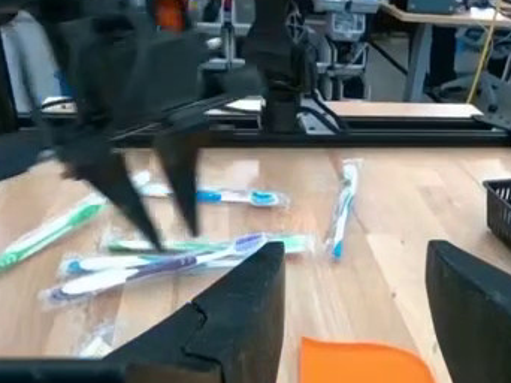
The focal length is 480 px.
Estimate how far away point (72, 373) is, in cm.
3.4
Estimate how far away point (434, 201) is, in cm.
58.3
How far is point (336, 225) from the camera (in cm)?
51.4
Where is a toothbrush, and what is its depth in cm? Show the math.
Position in the image: (103, 280)
Edge pixels: (43, 298), (263, 237)
Size in pixels = sqrt((263 - 43)**2 + (298 - 237)**2) = 228 px
Real size ~ 19.1 cm
Depth = focal length * real size / size in pixels = 480 * 19.1 / 228 = 40.2 cm
